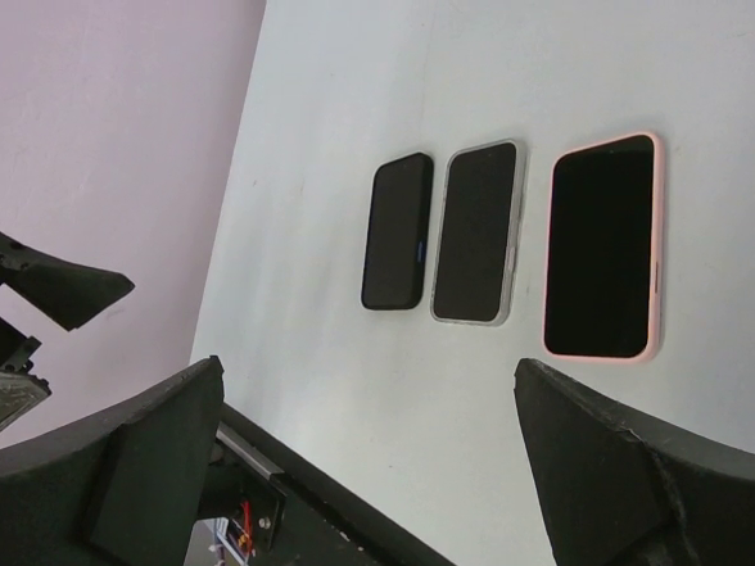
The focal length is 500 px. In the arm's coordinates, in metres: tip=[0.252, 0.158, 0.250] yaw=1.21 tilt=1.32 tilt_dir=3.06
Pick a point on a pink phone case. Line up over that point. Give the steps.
Pink phone case: at (654, 321)
Going straight down, the gripper lands at: (663, 416)
Offset right in the image ≈ 0.007 m
Offset up in the image ≈ 0.055 m
Image right, in the arm's axes = (cos(yaw), sin(yaw)) = (cos(1.21), sin(1.21)) = (0.353, 0.936)
Image up, in the arm's axes = (-sin(yaw), cos(yaw)) = (-0.936, 0.353)
Move = offset right × image right + offset up × image up = 0.007 × (0.353, 0.936) + 0.055 × (-0.936, 0.353) = (-0.049, 0.026) m
New position = tip + move = (0.252, 0.158) + (-0.049, 0.026) = (0.203, 0.184) m
Length of the move = √((-0.049)² + 0.026²) = 0.055 m
Lined up to begin with (within 0.02 m)? 0.055 ≥ 0.02, so no
